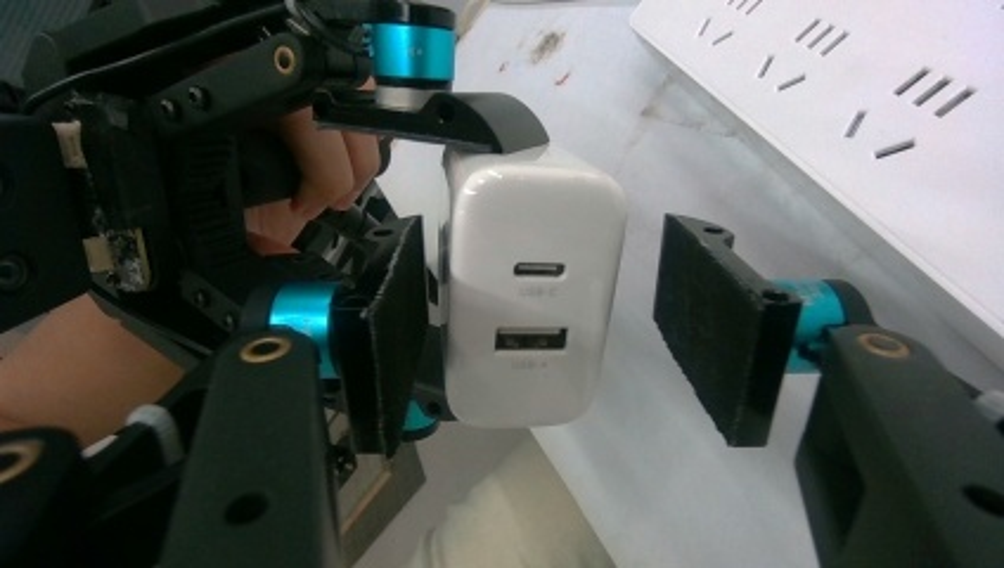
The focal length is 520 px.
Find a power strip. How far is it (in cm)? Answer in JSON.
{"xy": [858, 81], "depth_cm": 13.6}
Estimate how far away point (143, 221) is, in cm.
12.4
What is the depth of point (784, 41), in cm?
16.1
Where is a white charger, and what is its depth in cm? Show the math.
Position in the image: (531, 242)
Edges: (443, 287), (614, 287)
Apparent size = 614 - 443 = 171 px
Real size ≈ 2.8 cm
Depth = focal length · real size / apparent size = 520 · 2.8 / 171 = 8.5 cm
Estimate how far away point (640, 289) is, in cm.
20.0
